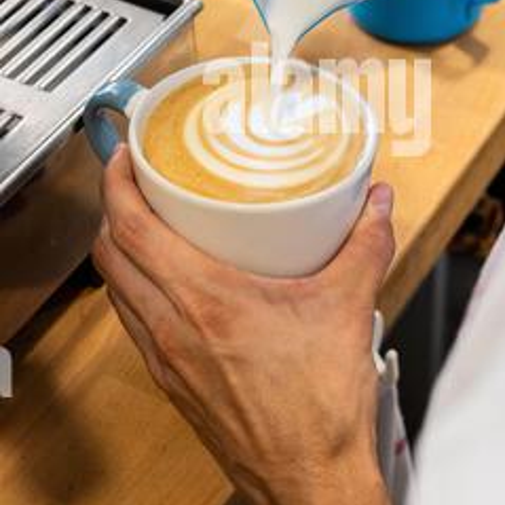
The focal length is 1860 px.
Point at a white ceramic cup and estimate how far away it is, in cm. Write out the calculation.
Position in the image: (229, 220)
Edges: (85, 115), (345, 239)
Span in pixels = sqrt((345 - 85)**2 + (239 - 115)**2) = 288 px
Physical span ~ 10.9 cm
Depth = focal length * physical span / span in pixels = 1860 * 10.9 / 288 = 70.4 cm
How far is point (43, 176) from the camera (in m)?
0.760
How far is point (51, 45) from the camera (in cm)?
81.6
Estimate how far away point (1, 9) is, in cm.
83.4
